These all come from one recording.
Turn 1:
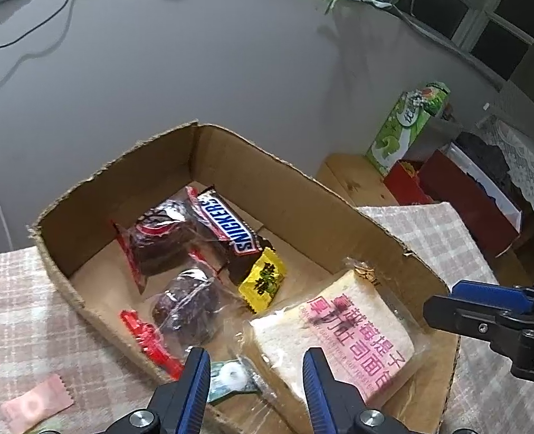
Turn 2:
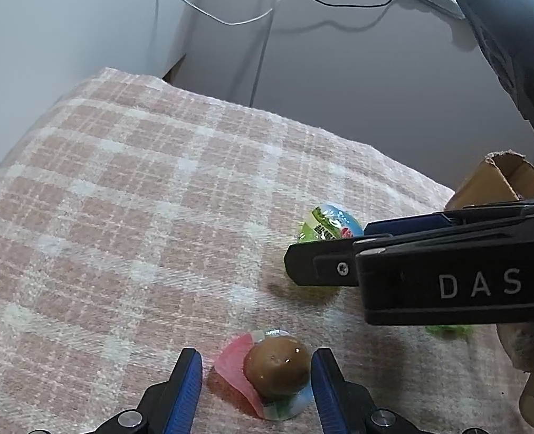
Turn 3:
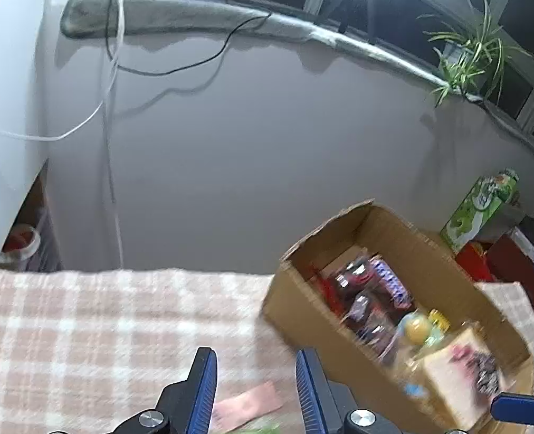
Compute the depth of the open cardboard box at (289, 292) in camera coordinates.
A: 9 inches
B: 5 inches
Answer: A: 9 inches
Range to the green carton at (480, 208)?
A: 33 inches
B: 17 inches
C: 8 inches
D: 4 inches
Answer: A: 33 inches
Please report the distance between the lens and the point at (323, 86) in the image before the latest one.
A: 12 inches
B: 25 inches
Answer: B: 25 inches
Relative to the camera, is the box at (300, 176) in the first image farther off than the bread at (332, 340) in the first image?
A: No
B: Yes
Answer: B: Yes
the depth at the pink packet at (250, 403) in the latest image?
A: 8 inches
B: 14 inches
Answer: A: 8 inches
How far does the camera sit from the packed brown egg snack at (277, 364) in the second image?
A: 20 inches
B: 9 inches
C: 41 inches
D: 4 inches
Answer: D: 4 inches
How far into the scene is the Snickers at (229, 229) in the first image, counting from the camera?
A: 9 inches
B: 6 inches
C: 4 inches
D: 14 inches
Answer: A: 9 inches
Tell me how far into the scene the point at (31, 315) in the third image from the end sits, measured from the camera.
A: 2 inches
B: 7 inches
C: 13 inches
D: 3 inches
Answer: B: 7 inches
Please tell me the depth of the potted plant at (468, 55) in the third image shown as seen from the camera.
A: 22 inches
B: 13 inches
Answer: A: 22 inches
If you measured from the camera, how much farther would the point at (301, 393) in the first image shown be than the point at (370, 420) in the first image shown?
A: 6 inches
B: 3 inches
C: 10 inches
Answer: B: 3 inches
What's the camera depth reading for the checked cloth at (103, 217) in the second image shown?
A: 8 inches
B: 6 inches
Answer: B: 6 inches
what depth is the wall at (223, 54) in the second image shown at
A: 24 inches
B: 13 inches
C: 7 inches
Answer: A: 24 inches
